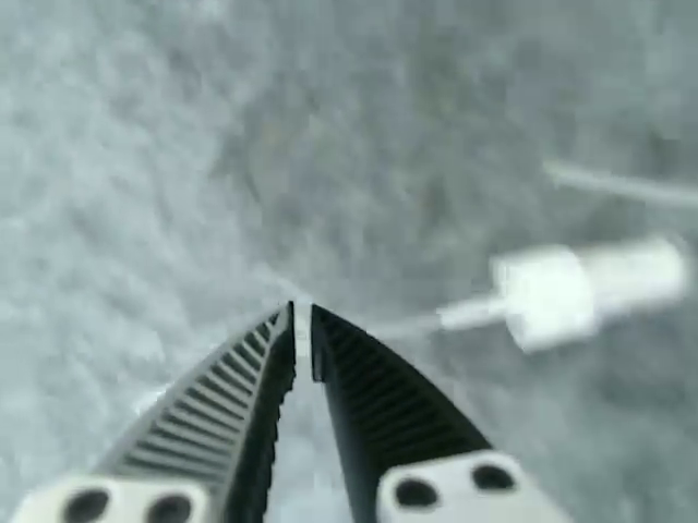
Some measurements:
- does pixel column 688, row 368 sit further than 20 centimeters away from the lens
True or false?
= False.
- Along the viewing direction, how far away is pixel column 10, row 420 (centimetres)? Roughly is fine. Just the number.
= 16
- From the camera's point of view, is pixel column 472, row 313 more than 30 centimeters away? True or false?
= False.
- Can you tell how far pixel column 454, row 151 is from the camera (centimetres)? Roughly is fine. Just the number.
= 12
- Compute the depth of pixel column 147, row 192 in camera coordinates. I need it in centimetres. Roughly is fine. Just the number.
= 13
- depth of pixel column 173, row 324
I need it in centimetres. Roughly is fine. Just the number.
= 14
